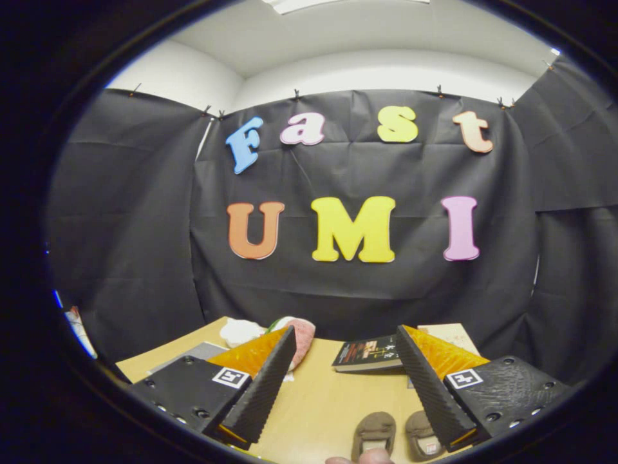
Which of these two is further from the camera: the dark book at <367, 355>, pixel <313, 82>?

pixel <313, 82>

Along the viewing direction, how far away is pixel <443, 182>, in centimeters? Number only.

72.7

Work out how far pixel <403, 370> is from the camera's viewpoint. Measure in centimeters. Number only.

47.4

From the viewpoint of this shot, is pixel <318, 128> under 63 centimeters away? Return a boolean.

false

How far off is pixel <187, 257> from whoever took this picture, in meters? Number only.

1.068

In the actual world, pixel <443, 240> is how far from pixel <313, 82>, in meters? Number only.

1.281

